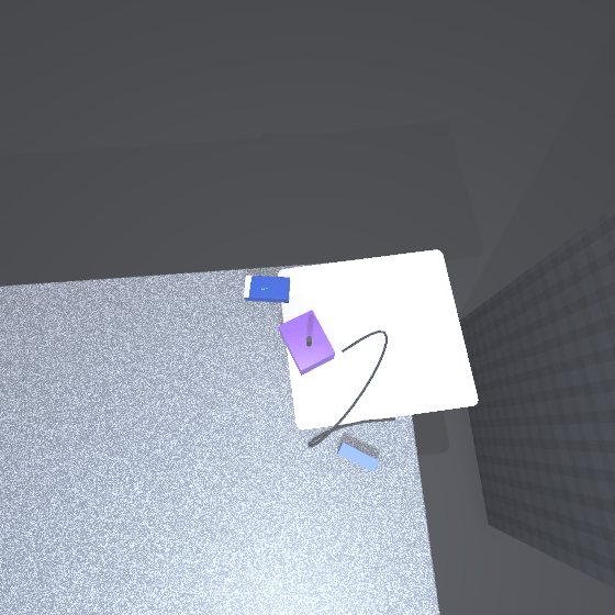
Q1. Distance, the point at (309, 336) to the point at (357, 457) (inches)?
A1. 8.3

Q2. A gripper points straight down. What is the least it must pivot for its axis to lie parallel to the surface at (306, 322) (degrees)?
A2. 90

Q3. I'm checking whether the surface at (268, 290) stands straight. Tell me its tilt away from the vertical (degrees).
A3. 90

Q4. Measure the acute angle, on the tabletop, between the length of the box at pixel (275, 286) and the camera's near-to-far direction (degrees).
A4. 87

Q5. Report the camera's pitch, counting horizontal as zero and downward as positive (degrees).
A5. 74

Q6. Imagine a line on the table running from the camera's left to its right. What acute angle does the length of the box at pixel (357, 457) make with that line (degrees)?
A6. 26

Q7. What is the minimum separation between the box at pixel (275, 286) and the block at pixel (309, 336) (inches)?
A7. 1.7

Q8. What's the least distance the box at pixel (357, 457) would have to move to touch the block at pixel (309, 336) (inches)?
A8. 5.1

